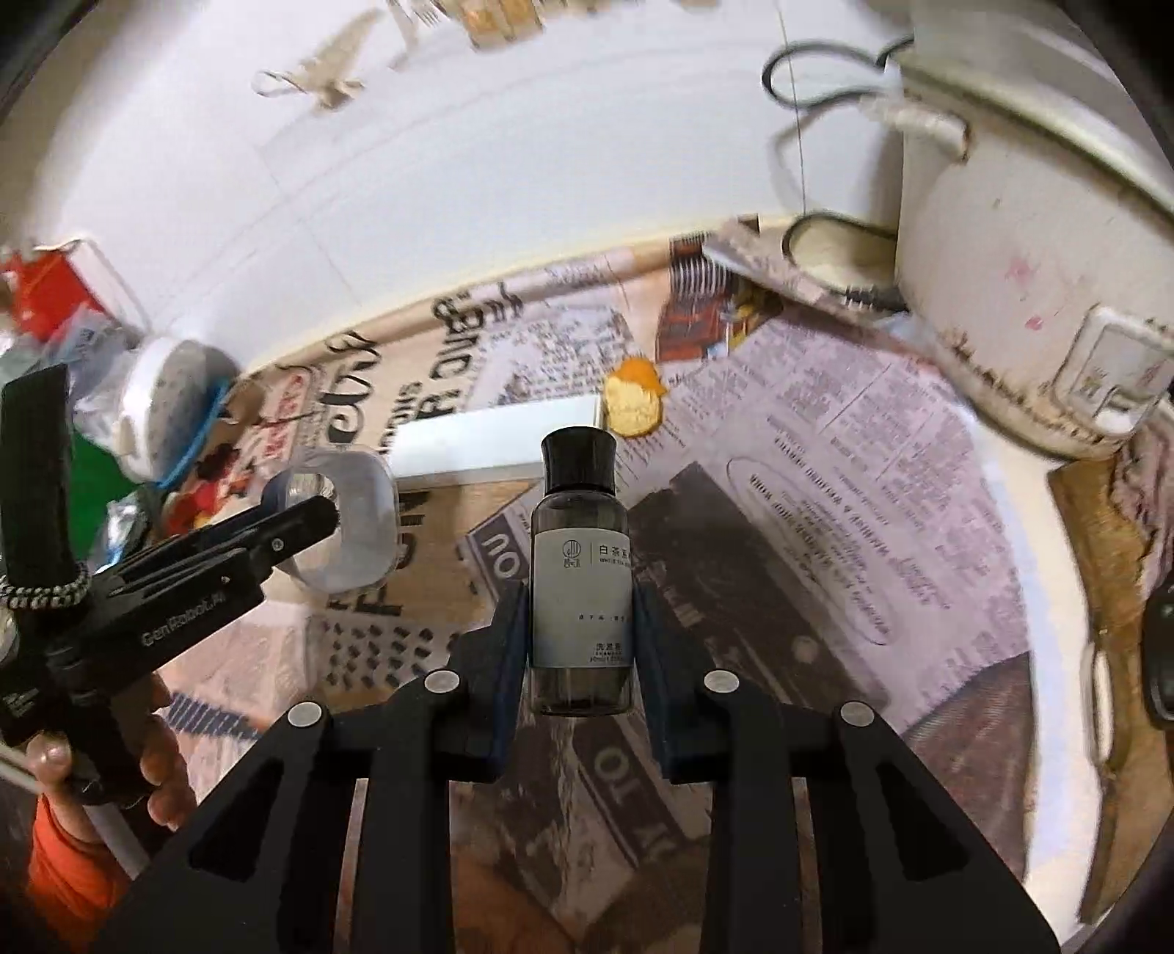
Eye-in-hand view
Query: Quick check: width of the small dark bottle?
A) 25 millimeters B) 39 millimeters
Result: A)
